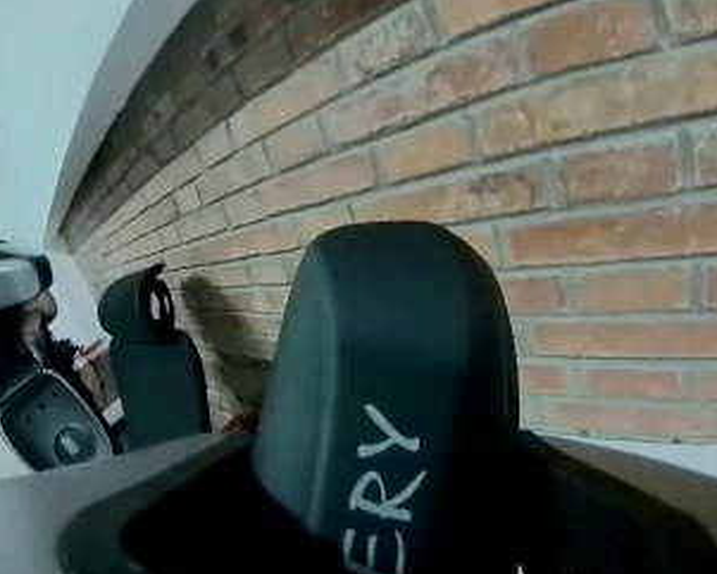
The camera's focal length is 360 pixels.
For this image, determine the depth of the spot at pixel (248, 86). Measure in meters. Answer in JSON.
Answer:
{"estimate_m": 0.457}
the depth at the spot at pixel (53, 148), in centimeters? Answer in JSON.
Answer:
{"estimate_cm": 72.8}
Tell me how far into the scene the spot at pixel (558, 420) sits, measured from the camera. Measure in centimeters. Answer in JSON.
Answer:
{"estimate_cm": 42.5}
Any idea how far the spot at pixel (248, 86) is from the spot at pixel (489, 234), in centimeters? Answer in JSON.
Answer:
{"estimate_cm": 38.4}
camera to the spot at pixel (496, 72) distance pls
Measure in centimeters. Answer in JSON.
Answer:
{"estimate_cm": 27.9}
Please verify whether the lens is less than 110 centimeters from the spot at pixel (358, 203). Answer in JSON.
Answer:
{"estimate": true}
